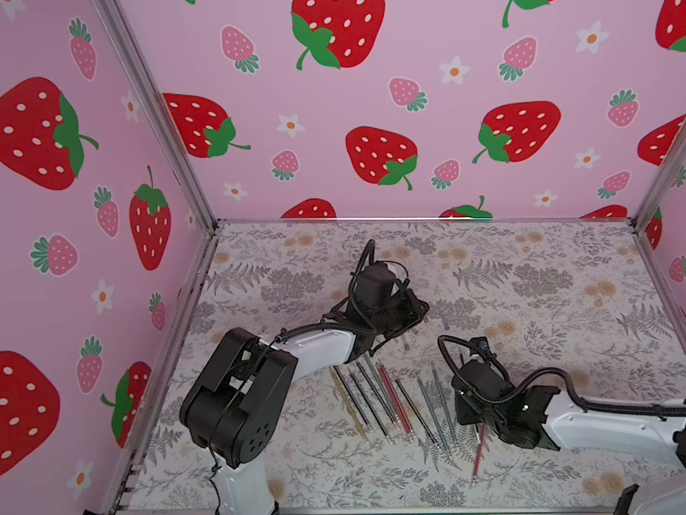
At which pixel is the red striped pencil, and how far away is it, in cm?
(406, 420), 88.9 cm
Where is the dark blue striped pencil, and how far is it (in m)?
(350, 373), 0.962 m
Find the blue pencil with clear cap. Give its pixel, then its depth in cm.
(389, 405), 91.2 cm
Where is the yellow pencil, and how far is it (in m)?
(337, 380), 0.947 m
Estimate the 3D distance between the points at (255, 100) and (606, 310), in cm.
93.3
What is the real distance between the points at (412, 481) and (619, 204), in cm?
91.0
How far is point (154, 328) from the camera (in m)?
1.019
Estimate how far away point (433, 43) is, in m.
0.916
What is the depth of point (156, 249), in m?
1.025
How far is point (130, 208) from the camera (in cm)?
92.7
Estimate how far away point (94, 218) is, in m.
0.821
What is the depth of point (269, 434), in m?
0.524
